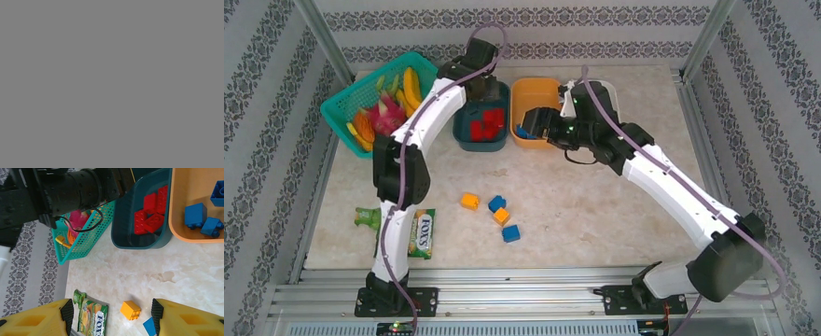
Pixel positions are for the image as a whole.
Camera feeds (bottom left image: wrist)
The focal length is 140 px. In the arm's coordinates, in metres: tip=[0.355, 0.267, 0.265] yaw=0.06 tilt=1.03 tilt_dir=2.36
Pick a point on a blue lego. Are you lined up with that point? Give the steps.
Blue lego: pixel (150, 327)
Spot straight below the gripper: (211, 293)
Error right in the picture: about -0.118 m
Error up in the picture: about -0.074 m
Picture right, in the arm's axes = (cos(yaw), sin(yaw)) = (cos(0.06), sin(0.06)) = (0.998, 0.060)
Picture up, in the arm's axes = (-sin(yaw), cos(yaw)) = (-0.060, 0.998)
Move = error right * picture right + error up * picture up = -0.118 * (0.998, 0.060) + (-0.074) * (-0.060, 0.998) = (-0.113, -0.081) m
Goal = tip + move = (0.355, 0.267) + (-0.113, -0.081) = (0.242, 0.186) m
Length of the move = sqrt((-0.113)^2 + (-0.081)^2) = 0.139 m
Lined up (within 0.02 m)? 0.139 >= 0.02, so no
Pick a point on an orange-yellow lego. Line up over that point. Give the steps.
Orange-yellow lego: pixel (130, 310)
Spot straight below the gripper: (211, 293)
Error right in the picture: about -0.173 m
Error up in the picture: about -0.044 m
Picture right, in the arm's axes = (cos(yaw), sin(yaw)) = (cos(0.06), sin(0.06)) = (0.998, 0.060)
Picture up, in the arm's axes = (-sin(yaw), cos(yaw)) = (-0.060, 0.998)
Move = error right * picture right + error up * picture up = -0.173 * (0.998, 0.060) + (-0.044) * (-0.060, 0.998) = (-0.170, -0.054) m
Goal = tip + move = (0.355, 0.267) + (-0.170, -0.054) = (0.185, 0.213) m
Length of the move = sqrt((-0.170)^2 + (-0.054)^2) = 0.178 m
Lined up already (within 0.02 m)? 0.178 >= 0.02, so no
